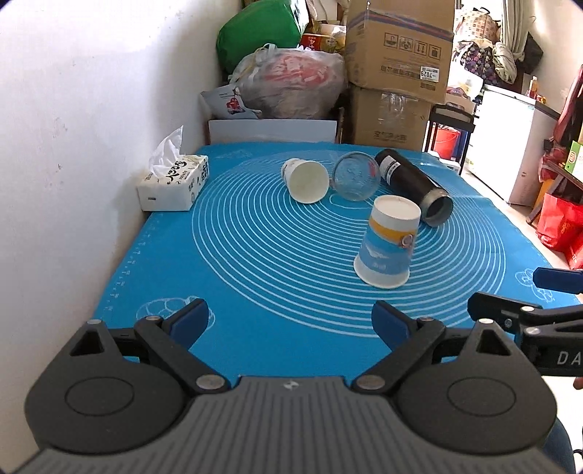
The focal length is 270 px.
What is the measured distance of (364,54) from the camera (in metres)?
0.564

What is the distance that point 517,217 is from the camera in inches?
56.28

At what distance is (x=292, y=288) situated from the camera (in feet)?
0.944

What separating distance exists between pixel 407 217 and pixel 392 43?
1.901 feet

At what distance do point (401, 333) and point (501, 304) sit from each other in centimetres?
6.9

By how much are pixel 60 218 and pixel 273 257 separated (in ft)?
0.831

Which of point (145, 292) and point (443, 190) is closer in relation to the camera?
point (145, 292)

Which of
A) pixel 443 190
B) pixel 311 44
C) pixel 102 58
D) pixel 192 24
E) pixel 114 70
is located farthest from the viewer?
pixel 311 44

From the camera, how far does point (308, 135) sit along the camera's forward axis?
715 millimetres

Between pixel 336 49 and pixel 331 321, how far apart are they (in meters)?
1.129

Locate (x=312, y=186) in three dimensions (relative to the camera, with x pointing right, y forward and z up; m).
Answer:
(0.031, 0.424, 0.083)

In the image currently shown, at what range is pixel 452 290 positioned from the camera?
285mm

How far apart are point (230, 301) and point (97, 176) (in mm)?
231

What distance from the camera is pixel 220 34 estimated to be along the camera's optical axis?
703mm

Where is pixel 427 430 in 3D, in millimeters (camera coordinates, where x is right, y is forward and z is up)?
(28, 40, -39)

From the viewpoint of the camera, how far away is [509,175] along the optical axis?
60.27 inches

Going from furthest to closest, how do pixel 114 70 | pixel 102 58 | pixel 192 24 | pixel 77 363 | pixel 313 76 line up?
1. pixel 313 76
2. pixel 192 24
3. pixel 114 70
4. pixel 102 58
5. pixel 77 363

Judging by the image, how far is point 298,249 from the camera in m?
0.342

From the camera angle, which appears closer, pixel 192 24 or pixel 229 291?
pixel 229 291

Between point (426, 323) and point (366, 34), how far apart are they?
718mm

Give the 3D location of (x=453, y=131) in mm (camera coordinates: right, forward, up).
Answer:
(1449, 2007, 972)

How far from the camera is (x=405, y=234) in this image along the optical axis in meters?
0.255
